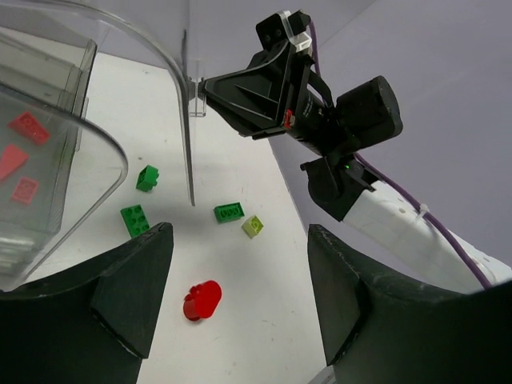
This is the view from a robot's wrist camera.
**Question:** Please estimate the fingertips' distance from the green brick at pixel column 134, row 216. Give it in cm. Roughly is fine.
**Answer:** 38 centimetres

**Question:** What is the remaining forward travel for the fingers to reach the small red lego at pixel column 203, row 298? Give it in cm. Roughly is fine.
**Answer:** 10 centimetres

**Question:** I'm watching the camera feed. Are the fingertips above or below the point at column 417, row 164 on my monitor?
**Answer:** below

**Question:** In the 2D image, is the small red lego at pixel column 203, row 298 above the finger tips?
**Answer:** no

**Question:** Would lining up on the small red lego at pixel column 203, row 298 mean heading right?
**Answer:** no

